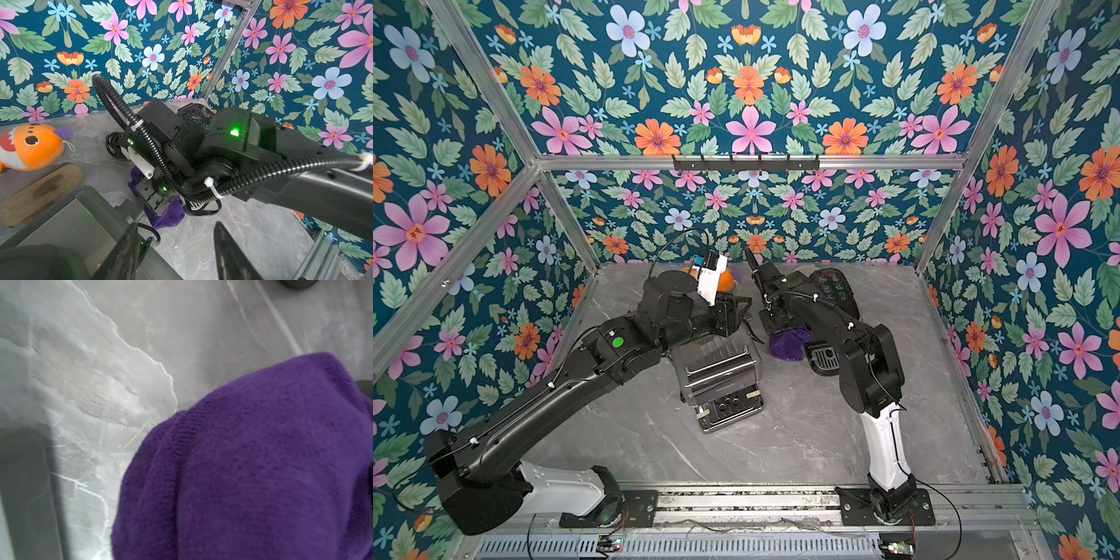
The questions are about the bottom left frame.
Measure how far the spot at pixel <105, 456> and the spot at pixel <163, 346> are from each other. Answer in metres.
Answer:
Approximately 0.089 metres.
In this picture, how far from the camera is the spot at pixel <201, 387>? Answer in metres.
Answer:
Close to 0.178 metres.
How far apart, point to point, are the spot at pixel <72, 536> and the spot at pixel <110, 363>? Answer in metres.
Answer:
It's about 0.132 metres.
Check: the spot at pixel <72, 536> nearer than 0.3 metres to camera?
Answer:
yep
